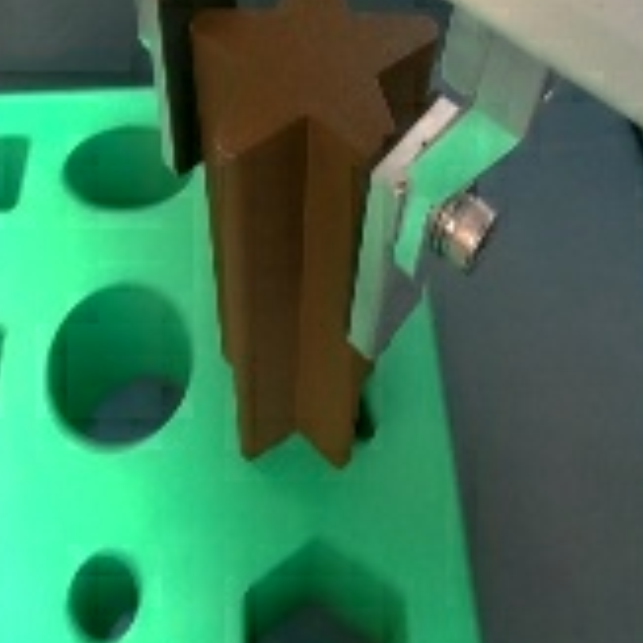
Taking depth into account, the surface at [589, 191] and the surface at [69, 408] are twenty-seven centimetres apart.
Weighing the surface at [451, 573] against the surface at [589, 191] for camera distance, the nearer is the surface at [451, 573].
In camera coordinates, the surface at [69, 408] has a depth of twenty-three centimetres.
